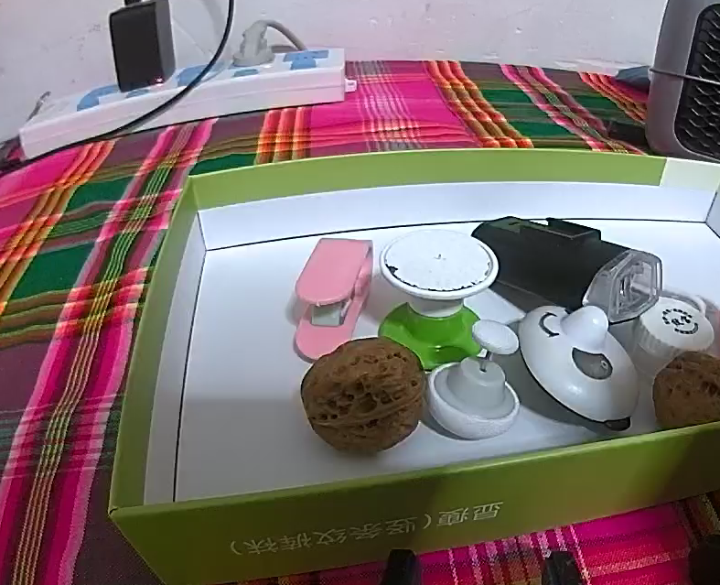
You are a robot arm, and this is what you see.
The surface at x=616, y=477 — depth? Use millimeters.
111 mm from the camera.
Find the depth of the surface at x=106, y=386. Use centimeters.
Maybe 17.8 cm.
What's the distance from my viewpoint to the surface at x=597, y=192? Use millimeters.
It's about 234 mm away.
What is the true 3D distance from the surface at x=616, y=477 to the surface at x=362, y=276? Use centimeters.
Roughly 9.8 cm in a straight line.
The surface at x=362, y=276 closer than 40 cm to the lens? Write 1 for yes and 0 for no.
1
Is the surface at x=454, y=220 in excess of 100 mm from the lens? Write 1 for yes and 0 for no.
1
